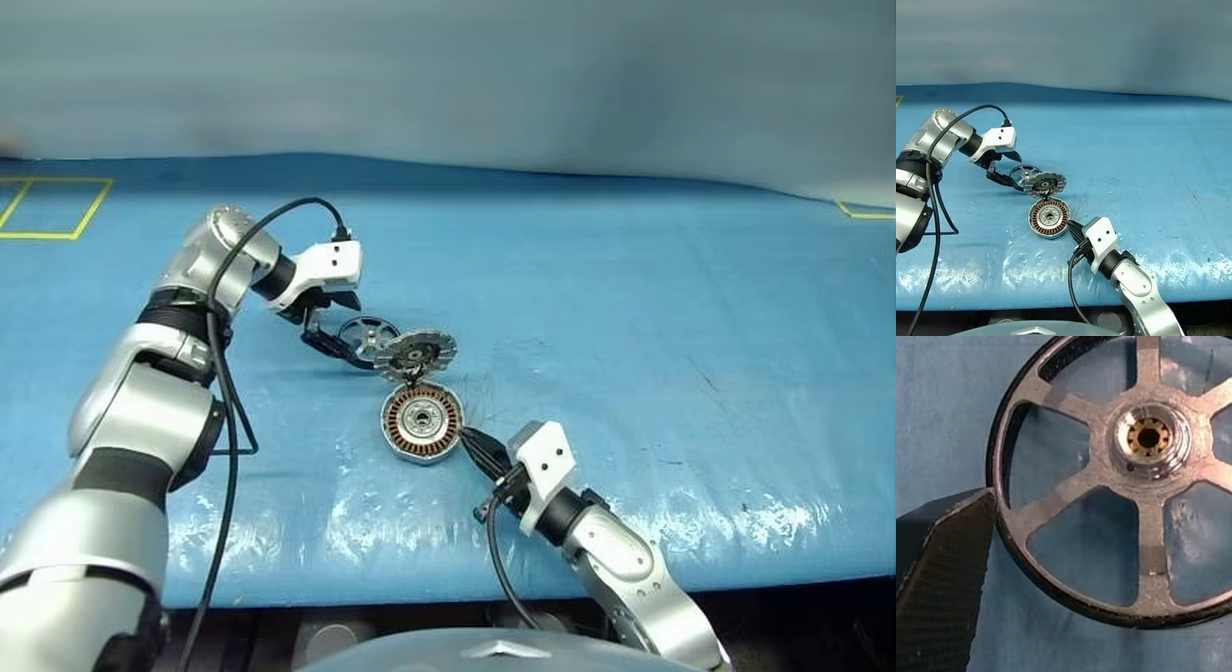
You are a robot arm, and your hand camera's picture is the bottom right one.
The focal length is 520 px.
the spot at pixel column 921, row 616/the spot at pixel column 1223, row 398 closer to camera:
the spot at pixel column 921, row 616
sensor-to-spoked rotor located at column 1158, row 462 distance:
10.9 centimetres
the spot at pixel column 1036, row 343 camera distance:
15.2 centimetres
